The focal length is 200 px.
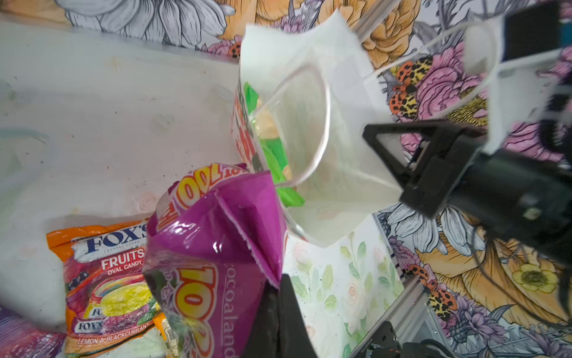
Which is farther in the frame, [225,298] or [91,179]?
[91,179]

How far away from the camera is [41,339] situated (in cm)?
21.5

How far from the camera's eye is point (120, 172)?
1.053 ft

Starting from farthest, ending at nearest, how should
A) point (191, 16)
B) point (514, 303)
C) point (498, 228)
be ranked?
point (514, 303)
point (191, 16)
point (498, 228)

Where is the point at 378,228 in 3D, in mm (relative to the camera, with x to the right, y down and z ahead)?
(283, 143, 641)

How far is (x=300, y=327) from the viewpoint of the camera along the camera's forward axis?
6.6 cm

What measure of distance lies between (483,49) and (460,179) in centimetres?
9.0

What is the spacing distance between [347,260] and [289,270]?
178 millimetres

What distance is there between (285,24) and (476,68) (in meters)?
0.526

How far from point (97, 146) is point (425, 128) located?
1.471 feet

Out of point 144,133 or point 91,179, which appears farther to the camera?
point 144,133

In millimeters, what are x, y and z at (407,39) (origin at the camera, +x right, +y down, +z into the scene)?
(346, -370, 577)

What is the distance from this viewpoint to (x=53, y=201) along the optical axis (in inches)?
10.57

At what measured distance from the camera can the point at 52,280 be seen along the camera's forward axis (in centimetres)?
24.7

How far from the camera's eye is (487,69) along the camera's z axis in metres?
0.149

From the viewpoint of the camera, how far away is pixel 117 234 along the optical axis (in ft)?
0.883

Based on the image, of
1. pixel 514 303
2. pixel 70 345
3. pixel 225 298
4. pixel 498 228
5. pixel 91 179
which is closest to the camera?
pixel 225 298

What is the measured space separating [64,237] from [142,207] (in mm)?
92

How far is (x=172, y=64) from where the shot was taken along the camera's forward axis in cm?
44.2

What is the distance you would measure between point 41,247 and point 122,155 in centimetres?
14.8

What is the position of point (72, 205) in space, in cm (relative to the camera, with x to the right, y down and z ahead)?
(-30.3, 3.6, 27.7)

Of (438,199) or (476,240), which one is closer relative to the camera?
(438,199)

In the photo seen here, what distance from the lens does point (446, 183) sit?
16.0 centimetres
